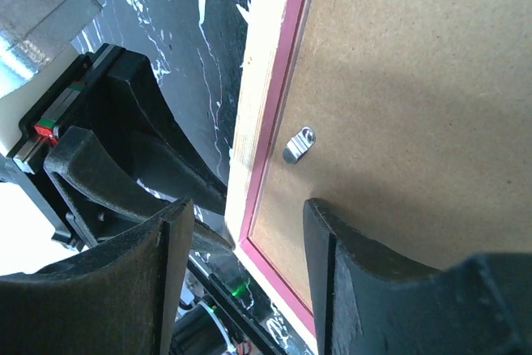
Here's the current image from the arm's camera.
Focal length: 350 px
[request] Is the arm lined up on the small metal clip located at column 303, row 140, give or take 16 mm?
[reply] no
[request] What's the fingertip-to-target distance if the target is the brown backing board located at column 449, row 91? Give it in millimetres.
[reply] approx 89 mm
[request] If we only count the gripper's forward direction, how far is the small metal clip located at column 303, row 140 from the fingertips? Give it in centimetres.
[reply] 1.5 cm or so.
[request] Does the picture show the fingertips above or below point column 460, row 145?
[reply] The fingertips appear below point column 460, row 145 in the picture.
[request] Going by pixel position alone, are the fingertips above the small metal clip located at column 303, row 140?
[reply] No.
